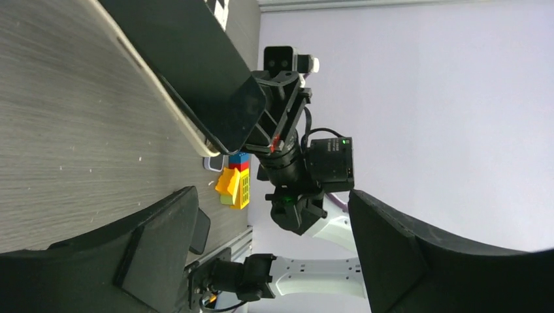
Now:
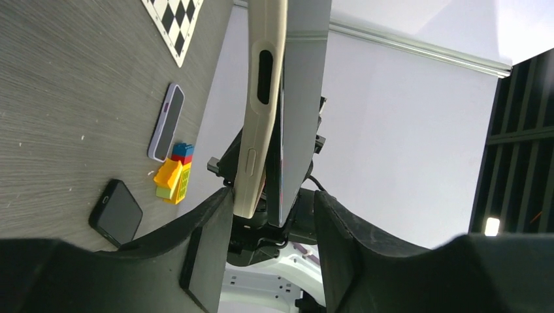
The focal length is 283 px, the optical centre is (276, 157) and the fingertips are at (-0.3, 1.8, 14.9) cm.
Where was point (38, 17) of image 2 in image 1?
[83, 66]
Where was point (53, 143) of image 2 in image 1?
[117, 166]
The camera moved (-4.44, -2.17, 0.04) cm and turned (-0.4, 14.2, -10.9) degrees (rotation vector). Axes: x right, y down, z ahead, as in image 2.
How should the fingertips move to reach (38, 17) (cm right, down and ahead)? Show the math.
In image 1: (83, 66)
Lens distortion: small
Corrected for the turn = (83, 66) rotated by (0.4, -14.2, 10.9) degrees = (-15, -9)
Disparity in x = -15 - 38 = -53 px
Pixels from centre = -15 - 276 = -291 px
Depth = (focal length · move right - pixels from centre · move ahead) / disparity = (283 · (-4.44) - (-291) · 0.04) / (-53) = (-1256.52 - (-11.64)) / (-53) = -1244.88 / (-53) = 23.5 cm
Right of the camera ≈ -20.1 cm
Down from the camera ≈ -11.8 cm
From the fingertips = (right, down, depth) - fingertips = (-20.1, -11.8, 23.5) - (-0.3, 1.8, 14.9) = (-19.8, -13.6, 8.6) cm
Between the fingers? no
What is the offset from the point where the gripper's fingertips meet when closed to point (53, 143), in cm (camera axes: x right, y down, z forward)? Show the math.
In image 1: (117, 166)
Lens distortion: small
Corrected for the turn = (117, 166) rotated by (0.4, -14.2, 10.9) degrees = (9, 122)
Disparity in x = 9 - 53 = -44 px
Pixels from centre = 9 - 276 = -267 px
Depth = (focal length · move right - pixels from centre · move ahead) / disparity = (283 · (-4.44) - (-267) · 0.04) / (-44) = (-1256.52 - (-10.68)) / (-44) = -1245.84 / (-44) = 28.3 cm
Right of the camera ≈ -22.6 cm
Down from the camera ≈ -1.4 cm
From the fingertips = (right, down, depth) - fingertips = (-22.6, -1.4, 28.3) - (-0.3, 1.8, 14.9) = (-22.3, -3.2, 13.4) cm
Between the fingers? no
